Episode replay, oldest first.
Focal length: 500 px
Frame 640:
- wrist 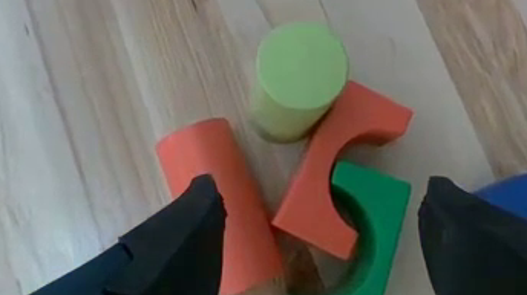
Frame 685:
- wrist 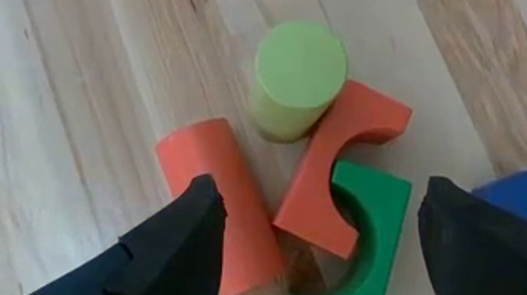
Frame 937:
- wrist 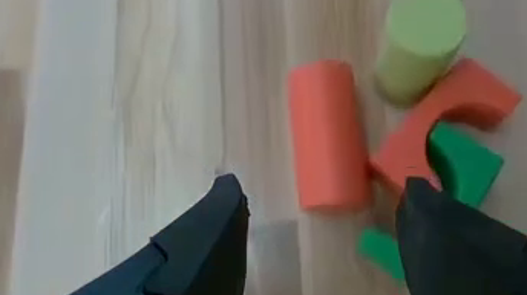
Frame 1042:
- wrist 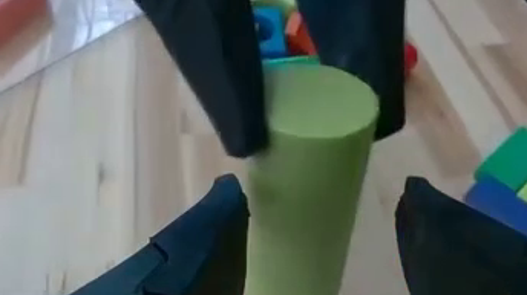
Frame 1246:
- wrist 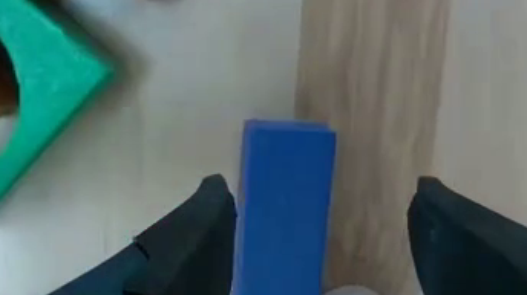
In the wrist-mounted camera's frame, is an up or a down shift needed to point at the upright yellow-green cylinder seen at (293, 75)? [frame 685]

up

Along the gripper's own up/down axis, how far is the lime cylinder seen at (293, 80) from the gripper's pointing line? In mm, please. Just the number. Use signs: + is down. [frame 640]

-14

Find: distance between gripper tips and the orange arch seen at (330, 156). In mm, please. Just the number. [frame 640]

71

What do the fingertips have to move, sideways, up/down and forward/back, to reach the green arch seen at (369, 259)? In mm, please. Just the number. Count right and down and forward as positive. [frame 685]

(24, 52, 52)

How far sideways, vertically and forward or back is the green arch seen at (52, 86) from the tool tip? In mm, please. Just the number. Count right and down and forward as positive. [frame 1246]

(-57, -26, 5)

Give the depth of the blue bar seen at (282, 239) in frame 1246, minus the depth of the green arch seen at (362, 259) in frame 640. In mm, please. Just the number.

-45

